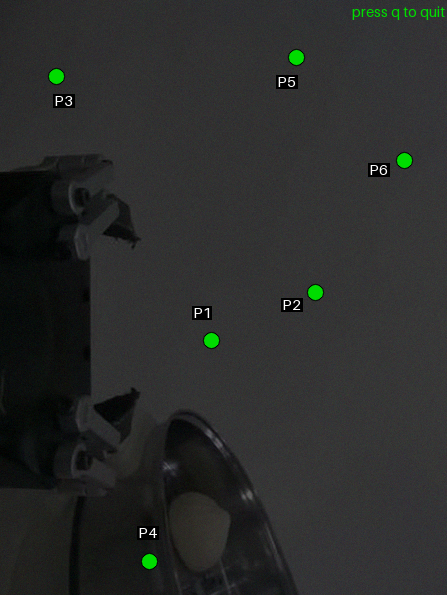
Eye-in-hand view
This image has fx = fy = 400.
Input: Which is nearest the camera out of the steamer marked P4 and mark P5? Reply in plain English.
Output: The steamer marked P4, by the look of it.
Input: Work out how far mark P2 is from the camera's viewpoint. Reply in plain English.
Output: Around 59.9 cm.
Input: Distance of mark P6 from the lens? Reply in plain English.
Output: It's 56.6 cm away.
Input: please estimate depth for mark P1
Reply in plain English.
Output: Depth: 62.4 cm.
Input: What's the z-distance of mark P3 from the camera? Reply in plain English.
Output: Estimated at 59.7 cm.
